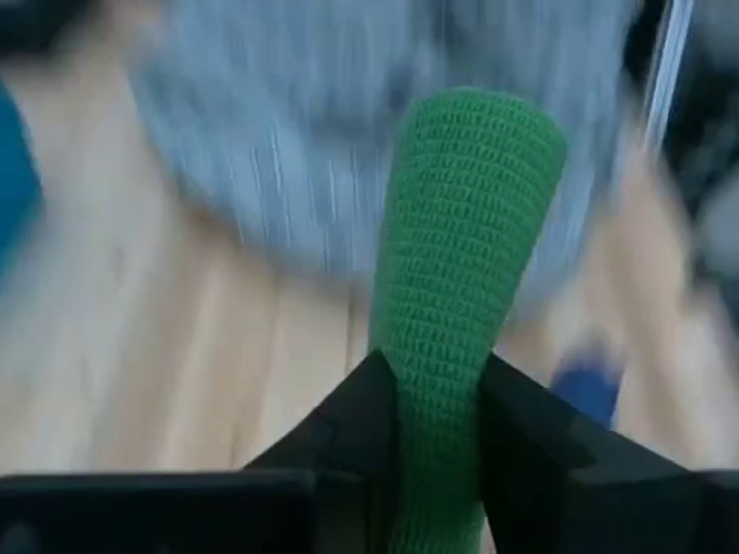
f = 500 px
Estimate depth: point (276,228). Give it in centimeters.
29.7 cm
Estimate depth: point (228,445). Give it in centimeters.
26.0 cm
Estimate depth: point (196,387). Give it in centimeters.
27.6 cm
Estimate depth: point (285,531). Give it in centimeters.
3.6 cm
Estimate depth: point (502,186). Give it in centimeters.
8.9 cm
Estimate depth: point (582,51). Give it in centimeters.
36.2 cm
